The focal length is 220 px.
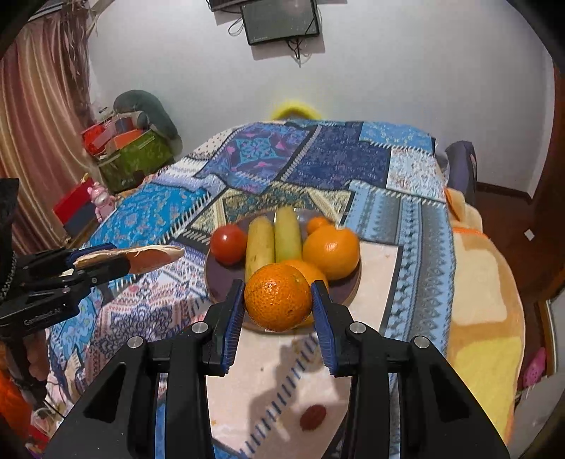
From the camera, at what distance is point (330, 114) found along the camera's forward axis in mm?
1140

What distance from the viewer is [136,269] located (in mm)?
156

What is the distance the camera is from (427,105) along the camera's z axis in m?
0.889

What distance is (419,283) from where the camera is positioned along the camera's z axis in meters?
0.219

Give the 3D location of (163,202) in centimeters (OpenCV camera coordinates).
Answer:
(-22.9, -6.3, 40.1)

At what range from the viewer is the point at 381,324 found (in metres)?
0.201

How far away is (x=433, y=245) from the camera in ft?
0.813

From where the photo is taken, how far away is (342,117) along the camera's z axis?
1133mm

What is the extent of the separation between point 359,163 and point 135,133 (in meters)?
1.515

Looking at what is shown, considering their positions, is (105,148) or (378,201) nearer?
(378,201)

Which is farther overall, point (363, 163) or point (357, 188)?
point (363, 163)

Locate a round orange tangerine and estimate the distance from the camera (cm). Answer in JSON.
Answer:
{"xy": [278, 297], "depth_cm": 10.5}

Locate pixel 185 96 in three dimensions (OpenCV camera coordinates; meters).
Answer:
(-0.625, -0.957, 1.206)

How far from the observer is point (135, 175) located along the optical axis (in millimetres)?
1031

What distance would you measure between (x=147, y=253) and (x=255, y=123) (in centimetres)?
56.3

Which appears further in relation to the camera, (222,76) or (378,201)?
(222,76)

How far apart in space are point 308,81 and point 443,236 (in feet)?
3.842

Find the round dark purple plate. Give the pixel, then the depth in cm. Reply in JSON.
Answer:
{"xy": [219, 282], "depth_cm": 25.7}

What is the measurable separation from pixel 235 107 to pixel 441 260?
4.597 feet
